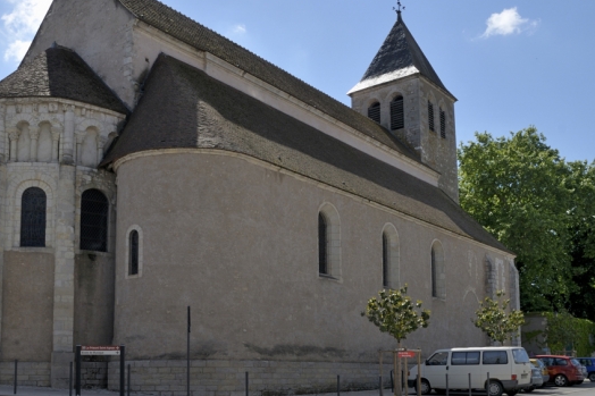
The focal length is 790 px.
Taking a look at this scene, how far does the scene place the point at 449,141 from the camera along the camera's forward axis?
1964 inches

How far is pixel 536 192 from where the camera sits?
50219mm

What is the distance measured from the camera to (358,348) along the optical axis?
2876 centimetres

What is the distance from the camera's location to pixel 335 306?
27724mm

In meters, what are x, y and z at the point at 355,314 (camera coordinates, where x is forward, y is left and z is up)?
(29.01, -2.14, -4.30)

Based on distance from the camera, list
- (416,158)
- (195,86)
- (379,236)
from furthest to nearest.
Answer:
(416,158)
(379,236)
(195,86)

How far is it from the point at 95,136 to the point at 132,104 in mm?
1773

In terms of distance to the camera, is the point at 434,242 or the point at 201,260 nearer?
the point at 201,260

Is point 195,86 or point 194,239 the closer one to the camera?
point 194,239

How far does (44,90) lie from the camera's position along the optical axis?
80.3 feet

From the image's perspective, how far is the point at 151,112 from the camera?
81.8ft

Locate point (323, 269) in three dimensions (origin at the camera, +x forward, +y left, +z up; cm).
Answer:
(2841, -92, -258)

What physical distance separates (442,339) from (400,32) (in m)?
22.3

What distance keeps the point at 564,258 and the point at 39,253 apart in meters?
37.3

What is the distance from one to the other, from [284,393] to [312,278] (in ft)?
13.8

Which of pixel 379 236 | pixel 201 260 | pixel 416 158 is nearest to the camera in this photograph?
pixel 201 260

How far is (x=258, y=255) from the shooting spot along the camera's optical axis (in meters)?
24.1

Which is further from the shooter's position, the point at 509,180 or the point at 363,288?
the point at 509,180

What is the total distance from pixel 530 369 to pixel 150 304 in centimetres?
1272

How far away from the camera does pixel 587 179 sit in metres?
54.4

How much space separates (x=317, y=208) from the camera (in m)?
27.6

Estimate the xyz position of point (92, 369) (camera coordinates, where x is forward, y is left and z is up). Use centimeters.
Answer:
(2335, 616, -515)

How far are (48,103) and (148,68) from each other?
4.20m
